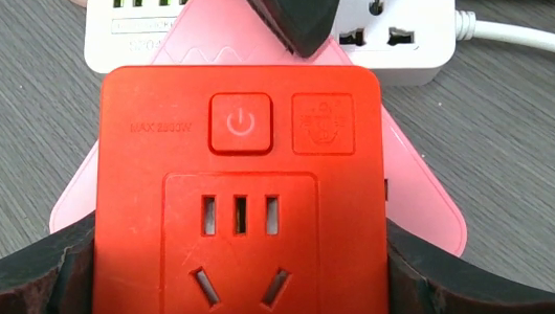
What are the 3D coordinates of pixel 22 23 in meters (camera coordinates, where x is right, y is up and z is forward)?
(-0.147, 0.077, 0.250)

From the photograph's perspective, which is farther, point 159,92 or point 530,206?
point 530,206

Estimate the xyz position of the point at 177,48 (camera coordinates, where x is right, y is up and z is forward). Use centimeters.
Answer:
(-3.6, 3.8, 15.8)

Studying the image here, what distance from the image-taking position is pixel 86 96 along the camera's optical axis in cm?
22.7

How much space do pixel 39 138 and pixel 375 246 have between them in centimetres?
18.9

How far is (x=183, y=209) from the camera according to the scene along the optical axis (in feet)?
0.31

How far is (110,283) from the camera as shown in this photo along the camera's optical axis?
9.3 cm

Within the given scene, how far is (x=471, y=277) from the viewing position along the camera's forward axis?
0.266 ft

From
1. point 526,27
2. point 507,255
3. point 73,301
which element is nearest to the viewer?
point 73,301

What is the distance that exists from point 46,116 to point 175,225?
0.17 metres

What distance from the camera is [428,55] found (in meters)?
0.18

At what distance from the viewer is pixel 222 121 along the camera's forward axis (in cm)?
9.7

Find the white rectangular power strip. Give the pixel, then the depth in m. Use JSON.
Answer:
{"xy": [414, 15], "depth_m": 0.188}

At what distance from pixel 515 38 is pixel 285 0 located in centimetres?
13.1

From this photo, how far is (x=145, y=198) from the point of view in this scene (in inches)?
3.75

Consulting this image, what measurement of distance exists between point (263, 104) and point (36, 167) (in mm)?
164

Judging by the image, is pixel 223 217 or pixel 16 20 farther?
pixel 16 20

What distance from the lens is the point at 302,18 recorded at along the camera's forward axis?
0.440ft
